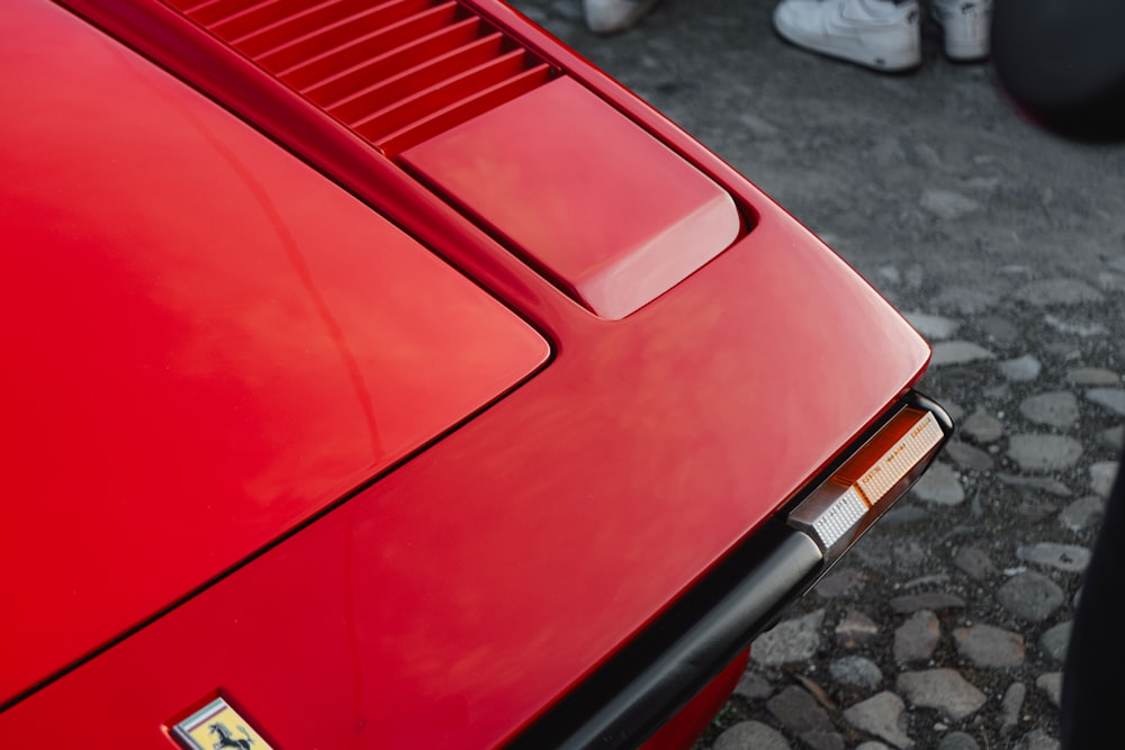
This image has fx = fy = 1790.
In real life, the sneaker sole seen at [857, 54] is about 0.270 m long.
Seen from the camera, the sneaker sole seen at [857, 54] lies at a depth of 3.416 m.
